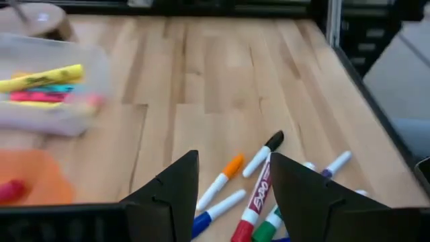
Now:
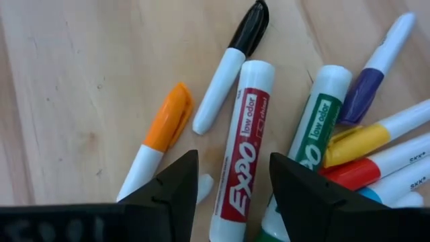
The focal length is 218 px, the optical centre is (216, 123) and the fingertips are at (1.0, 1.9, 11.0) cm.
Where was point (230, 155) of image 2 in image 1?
[257, 185]
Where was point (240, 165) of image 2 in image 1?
[260, 189]
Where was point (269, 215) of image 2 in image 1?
[270, 214]
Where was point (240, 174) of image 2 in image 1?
[260, 193]
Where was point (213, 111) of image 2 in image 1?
[253, 169]
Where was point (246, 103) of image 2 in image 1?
[268, 167]
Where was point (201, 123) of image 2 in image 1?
[246, 173]
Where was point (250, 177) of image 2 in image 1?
[264, 195]
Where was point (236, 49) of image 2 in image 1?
[267, 147]
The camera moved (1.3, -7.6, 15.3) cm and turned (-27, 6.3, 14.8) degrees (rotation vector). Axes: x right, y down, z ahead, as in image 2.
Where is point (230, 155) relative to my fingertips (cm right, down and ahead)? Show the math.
In image 1: (257, 185)
Lens distortion: small
With the camera's turn undone = (257, 185) rotated by (27, -6.3, -14.8) degrees = (233, 72)
Parallax in y = 72 - 155 = -83 px
Pixels from centre = 72 - 123 = -51 px
Depth = (focal length * move down - pixels from centre * move ahead) / parallax = (218 * (-7.6) - (-51) * 15.3) / (-83) = (-1656.8 - (-780.3)) / (-83) = -876.5 / (-83) = 10.6 cm
Right of the camera = (x - centre x) * depth / focal length = (230 - 216) * 10.6 / 218 = 0.7 cm
Down from the camera = (y - centre y) * depth / focal length = (155 - 123) * 10.6 / 218 = 1.6 cm
Offset = (right, down, depth) - fingertips = (0.7, 1.6, 10.6) - (1.0, 1.9, 11.0) = (-0.3, -0.3, -0.4) cm
Would the fingertips close on that exact spot? yes
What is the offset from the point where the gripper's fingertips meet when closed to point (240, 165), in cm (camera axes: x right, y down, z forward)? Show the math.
In image 1: (260, 189)
Lens distortion: small
With the camera's turn undone = (260, 189) rotated by (27, -6.3, -14.8) degrees = (236, 75)
Parallax in y = 75 - 165 = -90 px
Pixels from centre = 75 - 123 = -48 px
Depth = (focal length * move down - pixels from centre * move ahead) / parallax = (218 * (-7.6) - (-48) * 15.3) / (-90) = (-1656.8 - (-734.4)) / (-90) = -922.4 / (-90) = 10.2 cm
Right of the camera = (x - centre x) * depth / focal length = (240 - 216) * 10.2 / 218 = 1.1 cm
Down from the camera = (y - centre y) * depth / focal length = (165 - 123) * 10.2 / 218 = 2.0 cm
Offset = (right, down, depth) - fingertips = (1.1, 2.0, 10.2) - (1.0, 1.9, 11.0) = (0.1, 0.1, -0.8) cm
Would the fingertips close on that exact spot? yes
